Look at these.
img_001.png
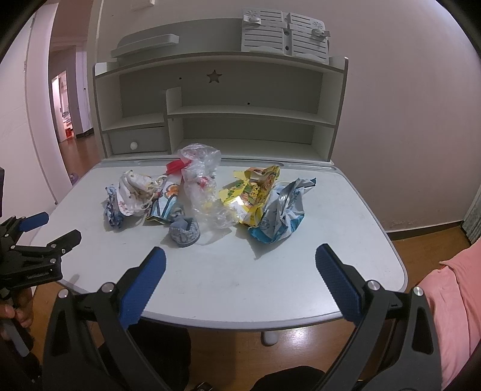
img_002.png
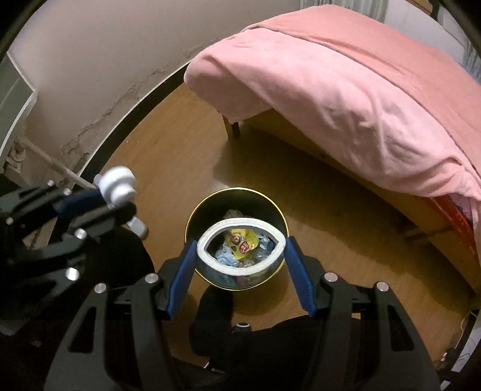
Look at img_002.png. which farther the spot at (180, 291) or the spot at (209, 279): spot at (209, 279)
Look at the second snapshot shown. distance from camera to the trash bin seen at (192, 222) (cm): 42.9
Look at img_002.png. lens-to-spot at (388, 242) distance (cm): 56.4
